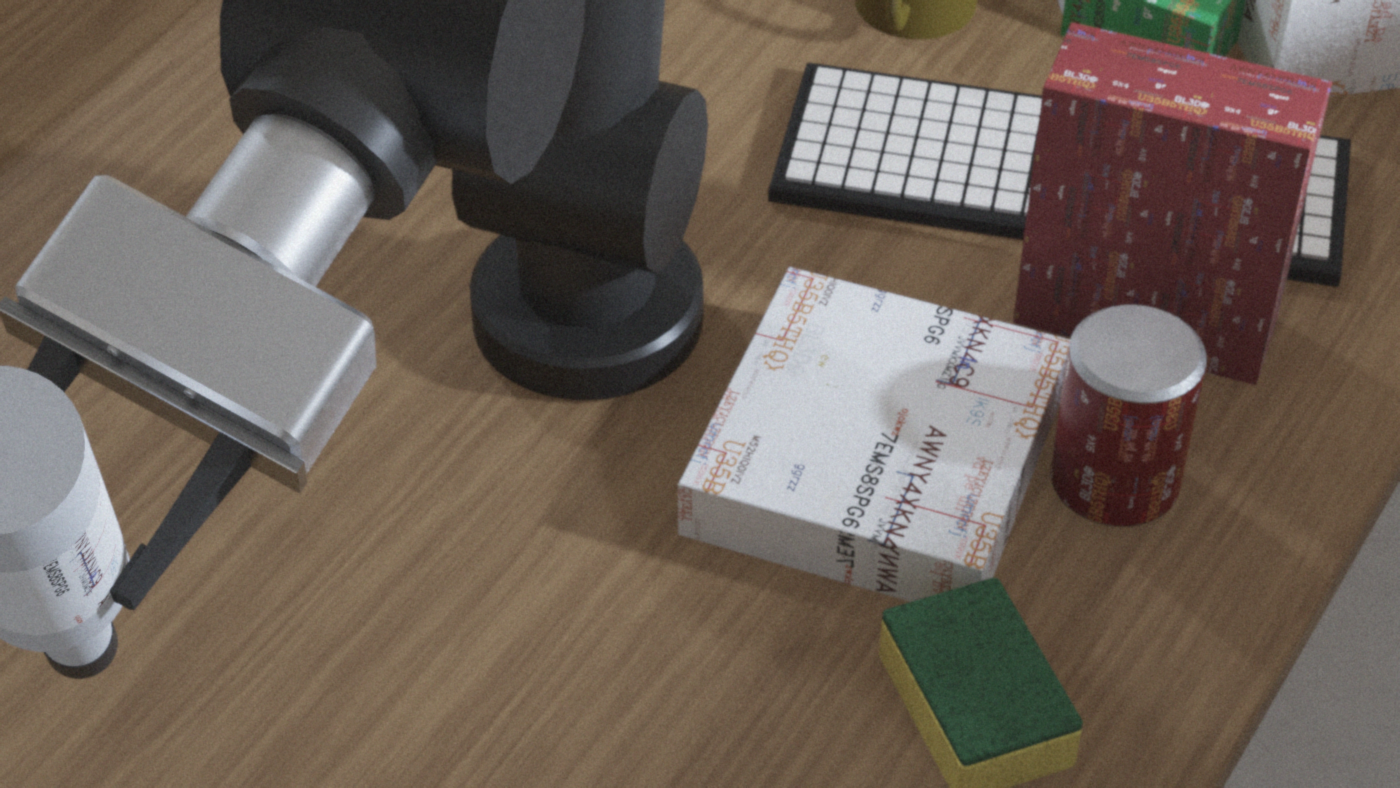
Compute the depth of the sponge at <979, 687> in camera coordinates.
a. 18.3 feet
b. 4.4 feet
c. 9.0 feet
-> b
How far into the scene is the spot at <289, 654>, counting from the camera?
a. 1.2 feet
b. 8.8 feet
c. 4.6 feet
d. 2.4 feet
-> c
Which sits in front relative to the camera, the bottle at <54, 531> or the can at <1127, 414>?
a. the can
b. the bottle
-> b
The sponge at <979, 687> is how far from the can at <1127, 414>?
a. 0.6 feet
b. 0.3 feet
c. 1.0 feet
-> a
